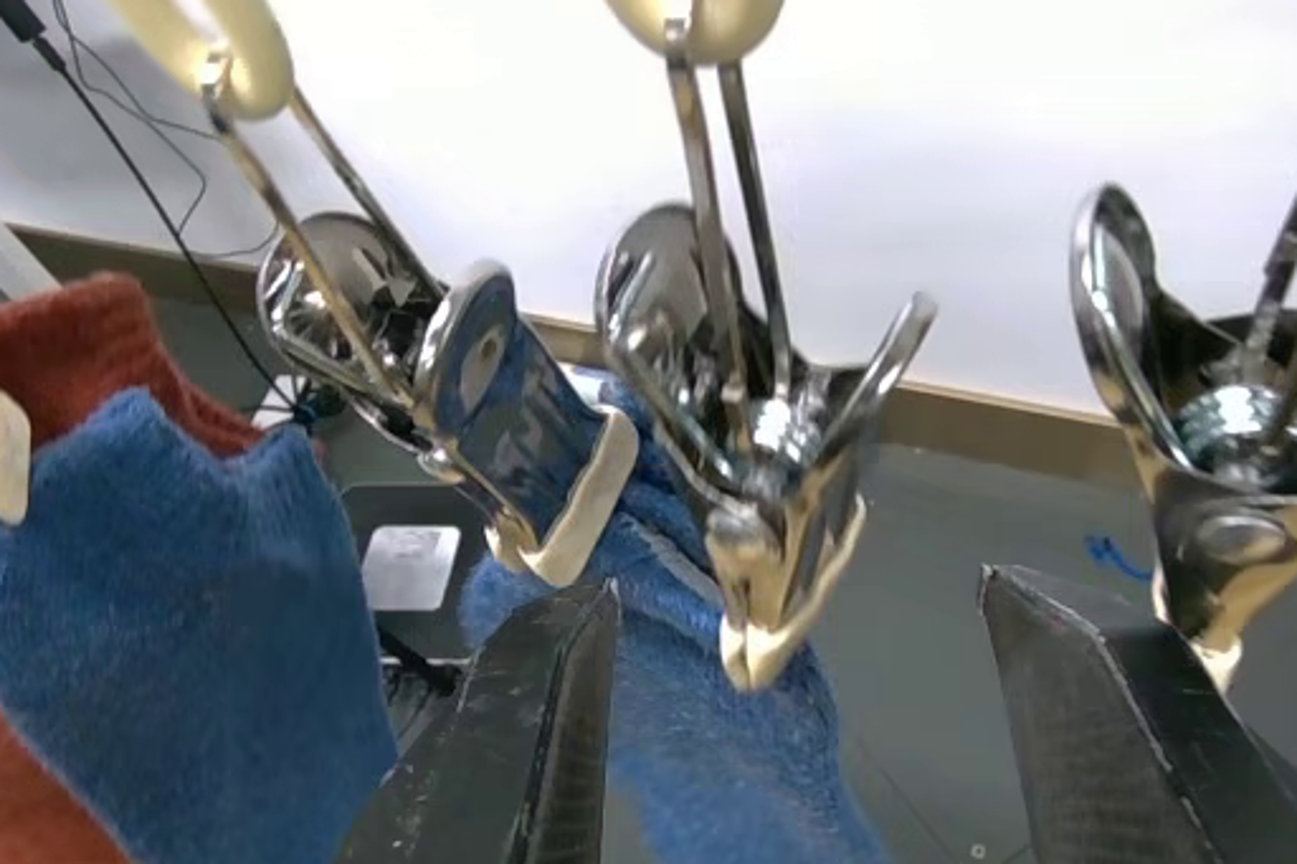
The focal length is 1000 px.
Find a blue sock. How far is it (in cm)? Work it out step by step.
Position in the image: (178, 649)
Edges: (72, 792), (357, 560)
Apparent size = √((357 − 72)² + (792 − 560)²) = 367 px
Physical size ≈ 7.0 cm
Depth = focal length × physical size ÷ apparent size = 1000 × 7.0 ÷ 367 = 19.1 cm
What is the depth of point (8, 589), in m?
0.156
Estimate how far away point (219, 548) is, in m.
0.186
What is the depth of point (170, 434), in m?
0.176
